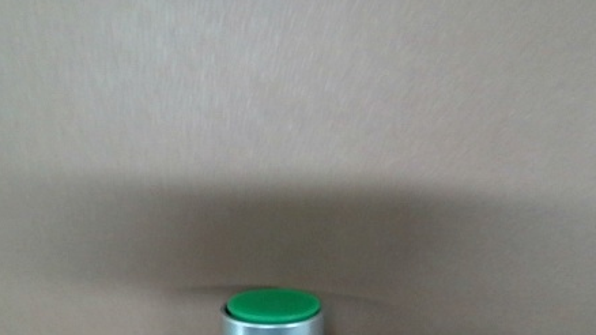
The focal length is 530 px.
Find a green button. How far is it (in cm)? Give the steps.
Position in the image: (261, 305)
Opposite edges: (226, 307), (320, 307)
Size in the image = 320 − 226 = 94 px
True size ≈ 2.4 cm
Depth = focal length × true size / size in the image = 530 × 2.4 / 94 = 13.5 cm
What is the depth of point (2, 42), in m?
0.139
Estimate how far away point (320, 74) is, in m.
0.144
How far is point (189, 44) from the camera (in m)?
0.141
